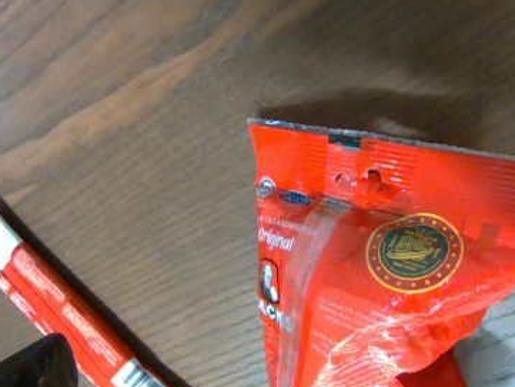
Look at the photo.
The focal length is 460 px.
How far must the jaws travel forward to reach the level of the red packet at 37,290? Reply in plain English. The approach depth from the fingertips to the red packet at 37,290 is about 120 millimeters.
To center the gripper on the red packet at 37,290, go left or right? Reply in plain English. Relative to the end effector, the red packet at 37,290 falls on the left.
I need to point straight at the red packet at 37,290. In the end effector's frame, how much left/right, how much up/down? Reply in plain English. The alignment correction needed for the red packet at 37,290 in the end effector's frame is 132 millimeters to the left and 70 millimeters down.
